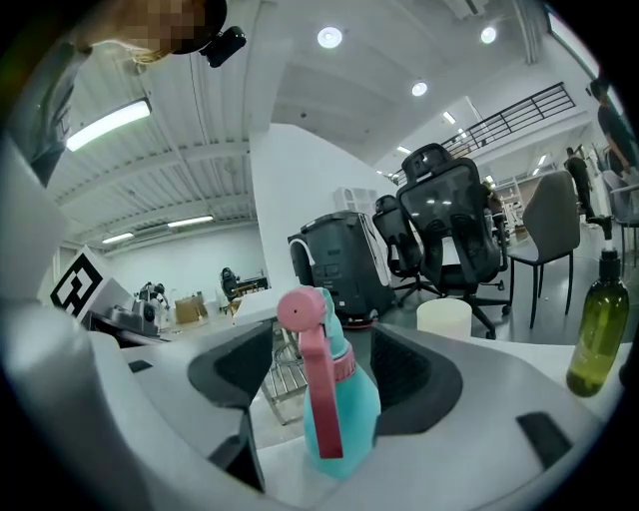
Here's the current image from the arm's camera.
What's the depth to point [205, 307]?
Estimated at 350 cm.

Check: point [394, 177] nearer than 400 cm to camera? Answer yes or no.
no

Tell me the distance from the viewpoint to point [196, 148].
Roughly 146 cm from the viewpoint.

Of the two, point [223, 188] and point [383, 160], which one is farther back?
Point [383, 160], I'd say.

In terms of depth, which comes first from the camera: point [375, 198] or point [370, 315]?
Point [370, 315] is in front.

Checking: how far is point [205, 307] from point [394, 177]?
883 cm

